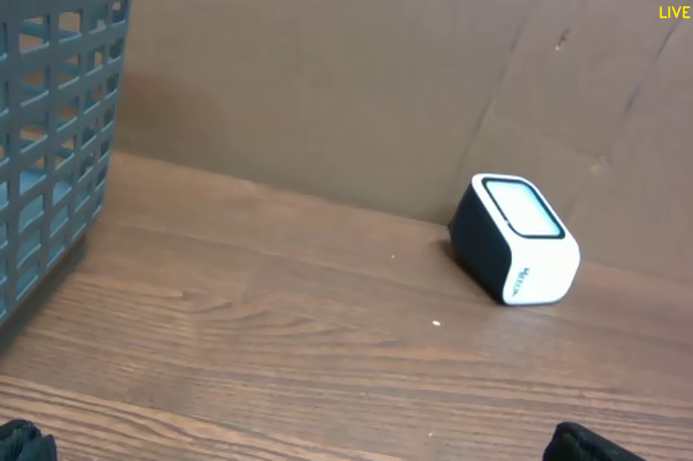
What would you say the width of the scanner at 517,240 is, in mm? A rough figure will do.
about 142mm
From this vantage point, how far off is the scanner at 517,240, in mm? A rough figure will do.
about 459mm
